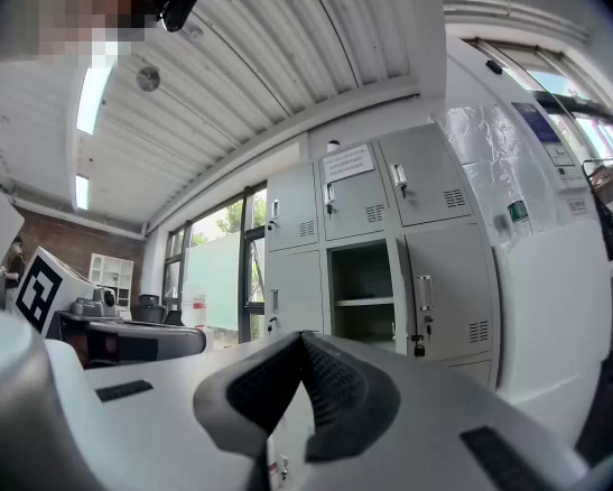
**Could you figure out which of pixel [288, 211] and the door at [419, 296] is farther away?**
Of pixel [288, 211] and the door at [419, 296], the one farther from the camera is pixel [288, 211].

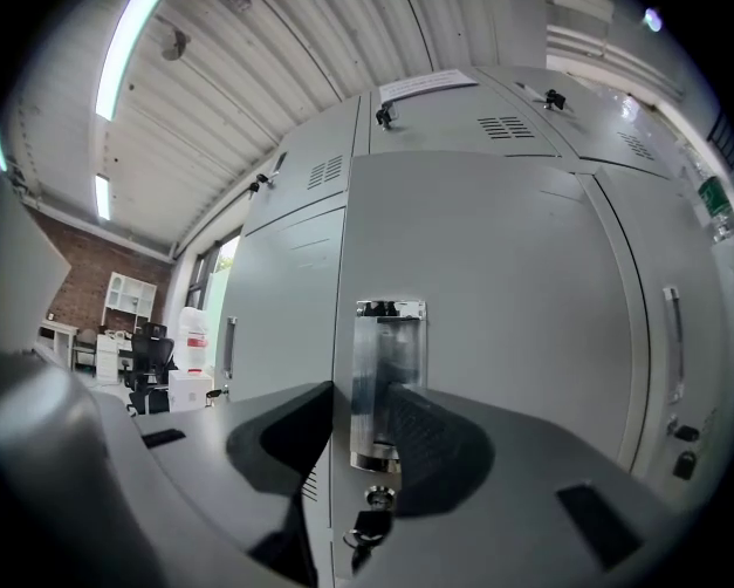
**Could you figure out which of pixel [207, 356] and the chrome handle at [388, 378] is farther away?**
Of pixel [207, 356] and the chrome handle at [388, 378], the one farther from the camera is pixel [207, 356].

